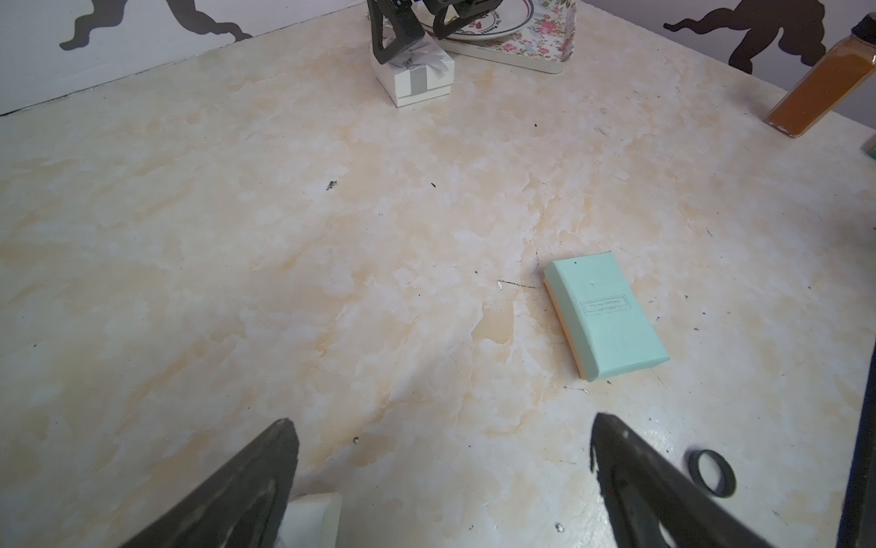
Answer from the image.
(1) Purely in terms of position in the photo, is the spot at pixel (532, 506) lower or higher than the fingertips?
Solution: lower
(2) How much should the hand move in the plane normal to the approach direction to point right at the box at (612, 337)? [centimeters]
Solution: right by 11.2 / down by 4.4
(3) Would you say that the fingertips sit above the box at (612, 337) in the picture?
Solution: no
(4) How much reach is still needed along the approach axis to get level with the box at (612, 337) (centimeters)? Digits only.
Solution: 9.5
